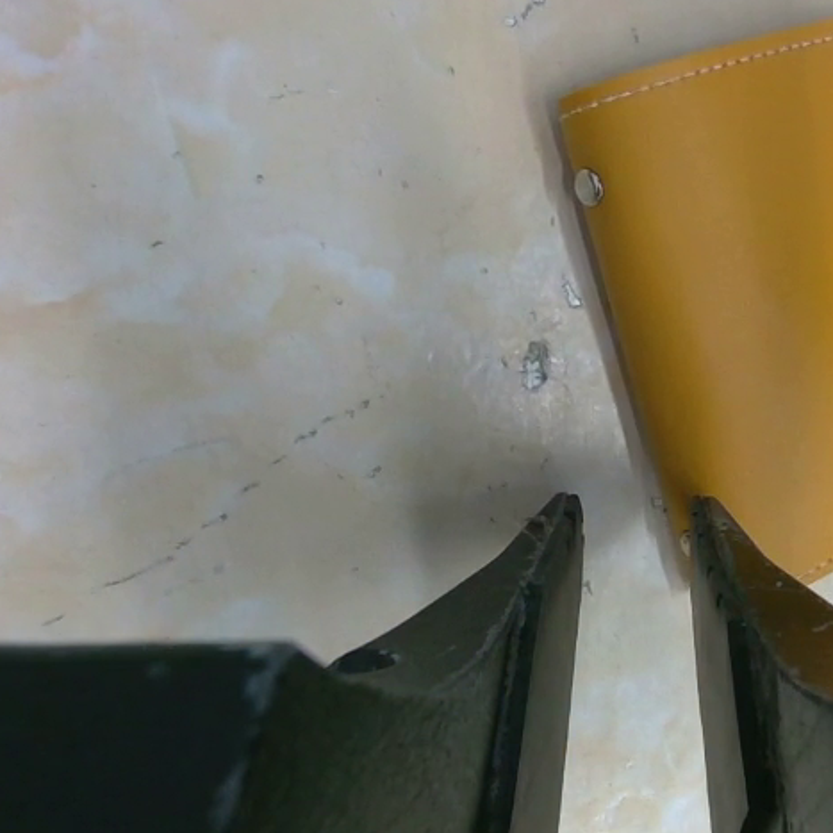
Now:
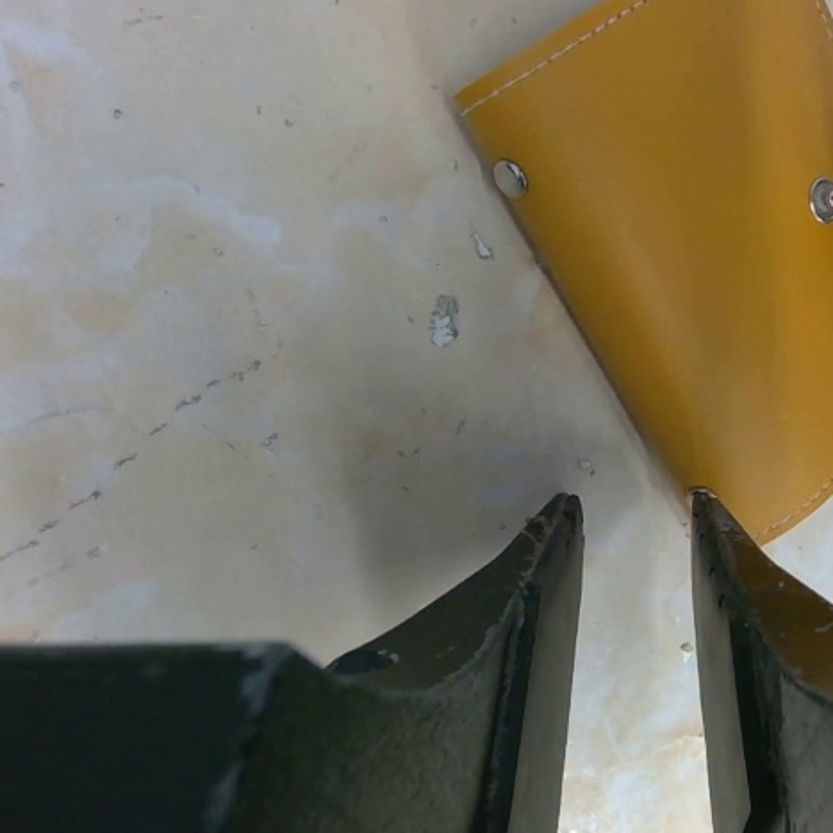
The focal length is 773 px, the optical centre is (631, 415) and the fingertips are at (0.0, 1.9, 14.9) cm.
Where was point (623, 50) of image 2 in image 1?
[711, 95]
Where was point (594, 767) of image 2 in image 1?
[652, 789]
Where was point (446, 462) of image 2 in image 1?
[530, 496]
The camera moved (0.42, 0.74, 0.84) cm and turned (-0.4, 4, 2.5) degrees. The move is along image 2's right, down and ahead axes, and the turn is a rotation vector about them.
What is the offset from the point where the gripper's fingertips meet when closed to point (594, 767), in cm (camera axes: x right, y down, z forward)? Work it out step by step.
Same point in image 1: (652, 789)
Lens distortion: small
Corrected for the turn = (652, 789) rotated by (0.4, -4, -2.5) degrees = (614, 782)
Disparity in x = 614 − 594 = 20 px
Pixels from centre = 614 − 631 = -17 px
Depth = (focal length × move right − pixels from centre × move ahead) / disparity = (773 × 0.42 − (-17) × 0.84) / 20 = (324.66 − (-14.28)) / 20 = 338.94 / 20 = 16.9 cm
Right of the camera = (x − centre x) × depth / focal length = (594 − 631) × 16.9 / 773 = -0.8 cm
Down from the camera = (y − centre y) × depth / focal length = (767 − 415) × 16.9 / 773 = 7.7 cm
From the fingertips = (right, down, depth) − fingertips = (-0.8, 7.7, 16.9) − (0.0, 1.9, 14.9) = (-0.8, 5.8, 2.0) cm
If I closed now, would that point be between the fingertips? no
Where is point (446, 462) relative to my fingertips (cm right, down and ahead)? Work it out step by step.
Same point in image 1: (530, 496)
Lens distortion: small
Corrected for the turn = (530, 496) rotated by (0.4, -4, -2.5) degrees = (478, 497)
Disparity in y = 497 − 462 = 35 px
Pixels from centre = 497 − 415 = 82 px
Depth = (focal length × move down − pixels from centre × move ahead) / disparity = (773 × 0.74 − 82 × 0.84) / 35 = (572.02 − 68.88) / 35 = 503.14 / 35 = 14.4 cm
Right of the camera = (x − centre x) × depth / focal length = (446 − 631) × 14.4 / 773 = -3.4 cm
Down from the camera = (y − centre y) × depth / focal length = (462 − 415) × 14.4 / 773 = 0.9 cm
From the fingertips = (right, down, depth) − fingertips = (-3.4, 0.9, 14.4) − (0.0, 1.9, 14.9) = (-3.4, -1.0, -0.5) cm
If I closed now, would that point be between the fingertips? maybe
